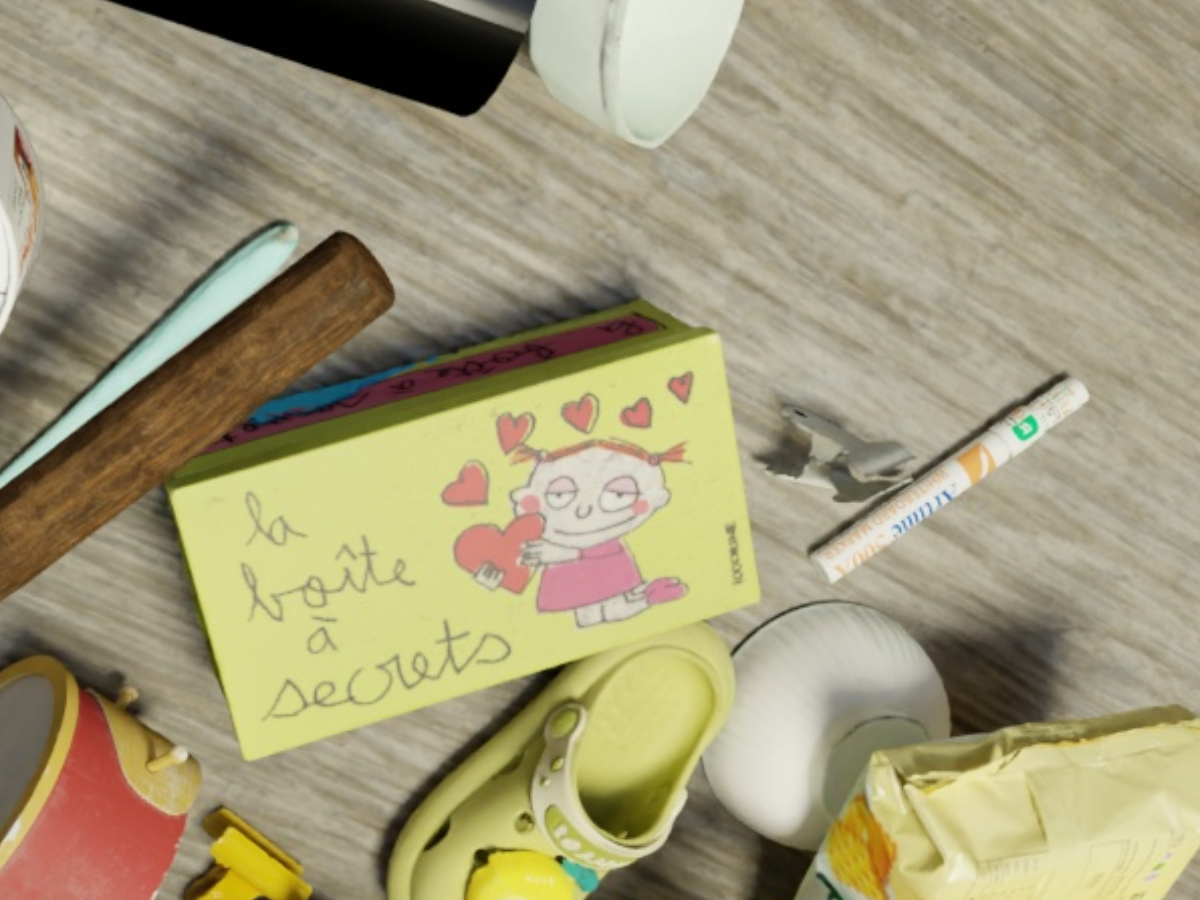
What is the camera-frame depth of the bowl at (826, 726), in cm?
83.8
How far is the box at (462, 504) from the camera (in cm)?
73.7
